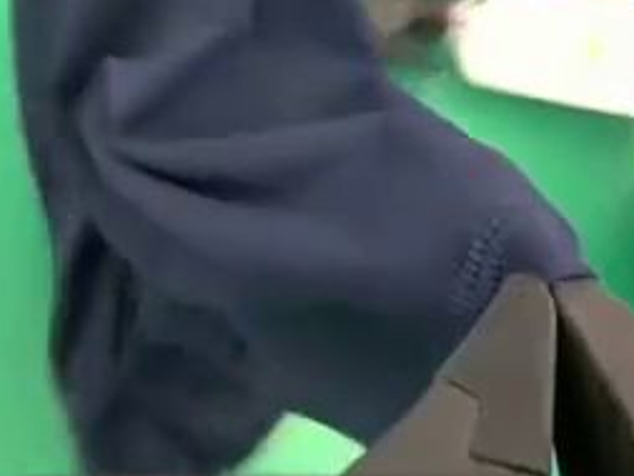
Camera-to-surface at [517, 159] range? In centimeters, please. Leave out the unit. 53.0
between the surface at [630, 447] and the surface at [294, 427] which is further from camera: surface at [294, 427]
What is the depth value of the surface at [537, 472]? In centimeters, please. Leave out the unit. 5.8
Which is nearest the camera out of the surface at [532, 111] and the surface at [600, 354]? surface at [600, 354]
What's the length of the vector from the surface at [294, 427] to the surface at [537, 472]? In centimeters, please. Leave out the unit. 37.8
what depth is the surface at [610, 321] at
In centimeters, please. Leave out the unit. 8.4
